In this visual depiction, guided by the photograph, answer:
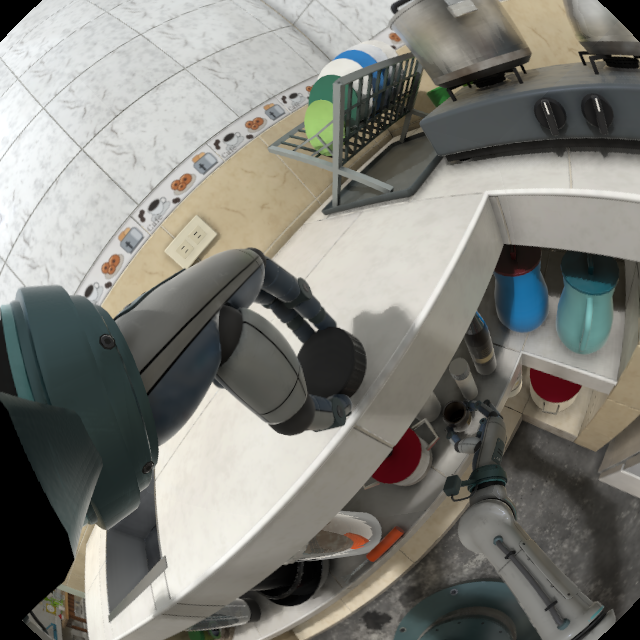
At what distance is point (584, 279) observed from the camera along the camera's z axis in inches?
9.62

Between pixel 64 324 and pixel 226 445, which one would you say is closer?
pixel 64 324

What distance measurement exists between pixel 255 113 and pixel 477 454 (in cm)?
88.7

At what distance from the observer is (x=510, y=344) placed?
0.46 m

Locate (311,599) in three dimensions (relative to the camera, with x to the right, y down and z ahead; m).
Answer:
(-0.019, 0.640, 0.330)

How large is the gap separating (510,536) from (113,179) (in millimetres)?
932

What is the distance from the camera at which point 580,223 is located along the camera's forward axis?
15.9 cm

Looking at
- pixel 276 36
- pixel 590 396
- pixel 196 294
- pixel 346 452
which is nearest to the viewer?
pixel 196 294

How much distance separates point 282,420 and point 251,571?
0.834ft

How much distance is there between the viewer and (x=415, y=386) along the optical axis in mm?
219

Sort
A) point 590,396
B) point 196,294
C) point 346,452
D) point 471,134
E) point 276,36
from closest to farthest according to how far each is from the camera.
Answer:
point 196,294, point 346,452, point 471,134, point 276,36, point 590,396

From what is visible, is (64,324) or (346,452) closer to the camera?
(64,324)

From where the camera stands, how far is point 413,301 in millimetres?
220

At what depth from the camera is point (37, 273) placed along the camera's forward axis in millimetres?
323

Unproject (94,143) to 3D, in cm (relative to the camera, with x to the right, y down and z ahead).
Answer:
(-53.1, -41.5, 32.5)

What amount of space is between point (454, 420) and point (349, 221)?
44.4 cm

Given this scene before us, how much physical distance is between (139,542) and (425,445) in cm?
83.2

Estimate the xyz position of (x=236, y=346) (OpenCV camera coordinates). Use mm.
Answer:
(-27, 9, 80)

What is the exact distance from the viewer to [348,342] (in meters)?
0.16

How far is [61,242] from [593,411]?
54.77 inches

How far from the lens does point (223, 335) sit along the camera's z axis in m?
0.08

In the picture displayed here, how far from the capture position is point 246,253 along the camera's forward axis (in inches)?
4.41

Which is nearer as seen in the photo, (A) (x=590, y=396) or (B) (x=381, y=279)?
(B) (x=381, y=279)
